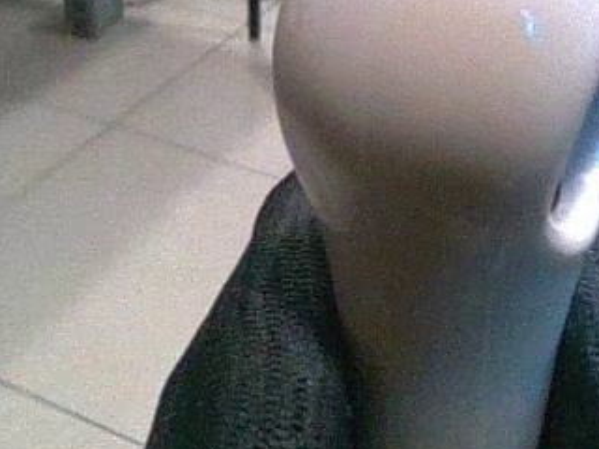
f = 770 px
Input: Compute the depth of pixel x=334, y=317 in camera coordinates. Answer in centimetres. A rough figure will do.
Output: 7 cm
Input: What's the distance to pixel x=556, y=403 from the camera position in centimetres? A rough figure will do.
Output: 7 cm
Input: Distance from camera to pixel x=360, y=292: does it exceed 8.1 cm?
Output: no
Input: How far is it from pixel x=334, y=317 over to pixel x=556, y=403 in centimetres? A rough figure will do.
Output: 2 cm
Input: I want to know how far pixel x=328, y=229 is from the camera. Answer in centimetres. A rough figure will do.
Output: 6 cm
Input: How far away from the viewer does pixel x=568, y=298 sit in centimetres? A rough figure will do.
Output: 6 cm
Input: Checking: how far is pixel x=568, y=298 from pixel x=334, y=234 in centimetres? A rough figure will do.
Output: 2 cm
